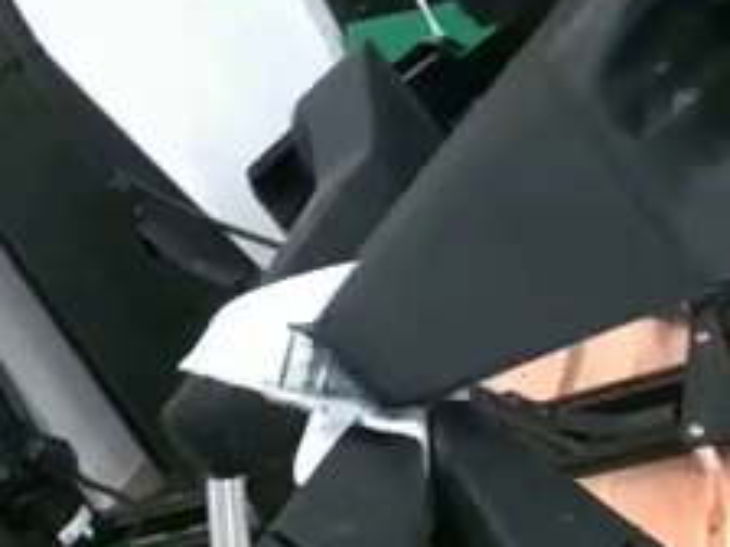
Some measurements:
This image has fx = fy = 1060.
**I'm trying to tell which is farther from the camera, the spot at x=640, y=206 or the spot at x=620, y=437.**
The spot at x=620, y=437.

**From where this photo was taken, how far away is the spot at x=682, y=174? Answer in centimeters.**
Approx. 11.5 centimeters.

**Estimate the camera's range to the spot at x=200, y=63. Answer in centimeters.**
Approx. 362.2 centimeters.

